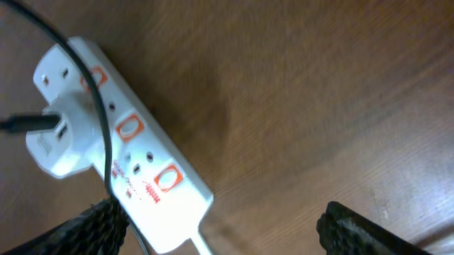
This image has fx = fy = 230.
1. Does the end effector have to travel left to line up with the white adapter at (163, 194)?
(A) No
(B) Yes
(B)
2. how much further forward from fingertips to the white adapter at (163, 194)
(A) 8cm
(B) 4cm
(A)
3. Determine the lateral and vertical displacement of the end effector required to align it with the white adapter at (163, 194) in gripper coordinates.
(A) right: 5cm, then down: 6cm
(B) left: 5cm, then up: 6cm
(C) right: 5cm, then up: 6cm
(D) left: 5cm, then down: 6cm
(D)
